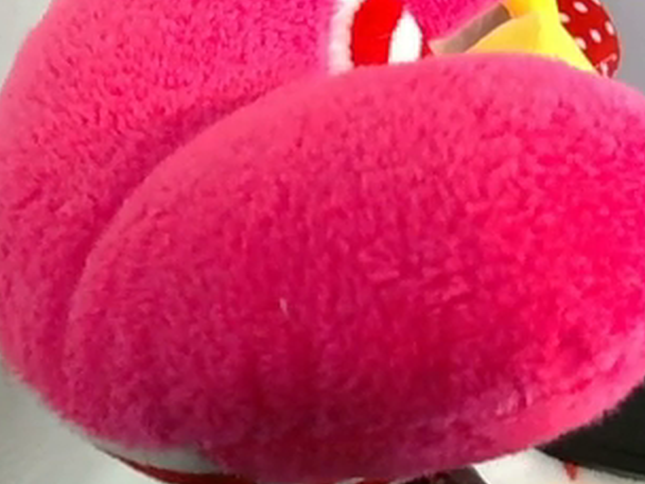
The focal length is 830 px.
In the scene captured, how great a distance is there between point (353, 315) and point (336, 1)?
4.0 centimetres

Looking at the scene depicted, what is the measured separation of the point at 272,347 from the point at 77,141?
0.03m

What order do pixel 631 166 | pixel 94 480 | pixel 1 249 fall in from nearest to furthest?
pixel 631 166
pixel 1 249
pixel 94 480

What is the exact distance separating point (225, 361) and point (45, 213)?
2.6 centimetres

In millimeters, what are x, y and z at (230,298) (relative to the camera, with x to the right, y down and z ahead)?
(-8, 5, 75)

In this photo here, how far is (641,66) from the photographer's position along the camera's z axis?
27.48 inches

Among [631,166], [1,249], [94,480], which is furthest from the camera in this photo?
[94,480]

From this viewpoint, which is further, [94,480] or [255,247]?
[94,480]

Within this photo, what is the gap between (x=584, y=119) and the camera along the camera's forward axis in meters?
0.07

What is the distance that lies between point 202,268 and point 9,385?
17.7cm

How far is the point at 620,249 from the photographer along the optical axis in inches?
2.71

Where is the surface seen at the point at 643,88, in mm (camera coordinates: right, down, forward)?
(275, -131, 704)

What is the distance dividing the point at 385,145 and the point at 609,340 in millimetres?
26

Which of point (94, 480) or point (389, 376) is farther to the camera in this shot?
point (94, 480)

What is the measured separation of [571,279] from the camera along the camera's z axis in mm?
69

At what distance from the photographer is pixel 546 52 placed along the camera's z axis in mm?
435

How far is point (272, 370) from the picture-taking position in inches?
2.92

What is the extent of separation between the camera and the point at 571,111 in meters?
0.07

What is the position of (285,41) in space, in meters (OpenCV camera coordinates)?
(-0.004, -0.021, 0.091)

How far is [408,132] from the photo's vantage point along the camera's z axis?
0.07 m

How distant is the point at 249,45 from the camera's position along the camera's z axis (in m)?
0.09

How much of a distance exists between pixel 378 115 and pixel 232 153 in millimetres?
14

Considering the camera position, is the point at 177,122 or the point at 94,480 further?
the point at 94,480
